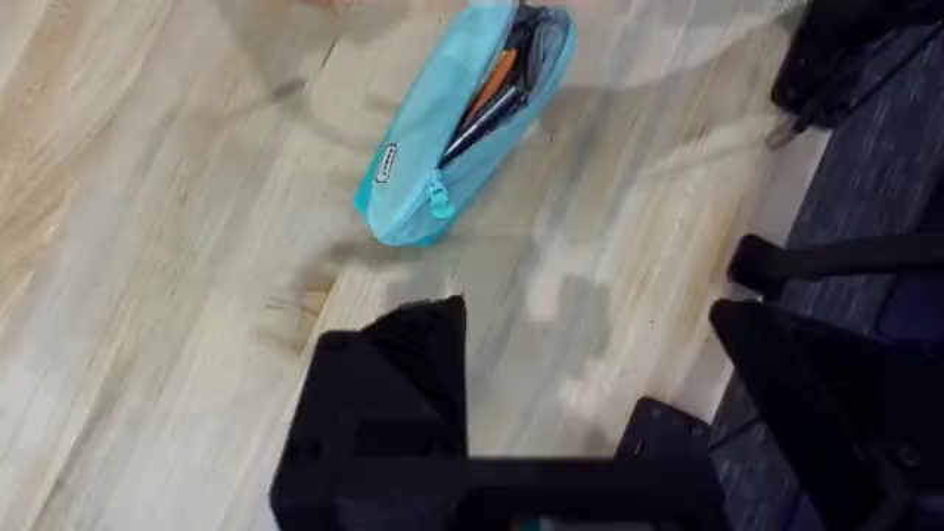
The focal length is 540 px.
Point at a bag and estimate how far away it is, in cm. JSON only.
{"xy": [437, 160], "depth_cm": 39.2}
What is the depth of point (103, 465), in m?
0.449
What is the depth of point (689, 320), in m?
0.489
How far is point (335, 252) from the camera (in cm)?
46.8
